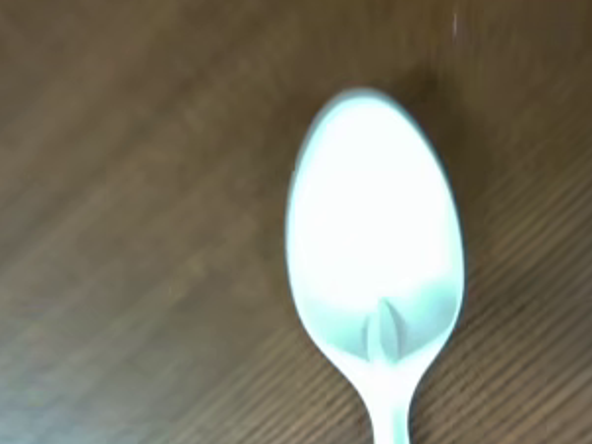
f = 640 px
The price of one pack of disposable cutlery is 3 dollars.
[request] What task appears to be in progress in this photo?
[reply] Possibly picking up a utensil
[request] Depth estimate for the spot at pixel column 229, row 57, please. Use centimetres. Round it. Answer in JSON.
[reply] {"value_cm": 16}
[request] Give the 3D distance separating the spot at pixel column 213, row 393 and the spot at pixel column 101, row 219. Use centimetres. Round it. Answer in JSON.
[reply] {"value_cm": 5}
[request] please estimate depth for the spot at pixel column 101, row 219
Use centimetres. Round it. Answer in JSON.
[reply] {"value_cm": 16}
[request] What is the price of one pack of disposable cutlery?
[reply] The price of one pack of disposable cutlery is 3 dollars.
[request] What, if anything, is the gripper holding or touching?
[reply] No gripper is visible in the photo, so it cannot be determined whether it is holding or touching anything.
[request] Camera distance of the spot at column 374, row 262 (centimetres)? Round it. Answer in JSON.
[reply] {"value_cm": 14}
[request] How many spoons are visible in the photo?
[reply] There is one spoon visible.
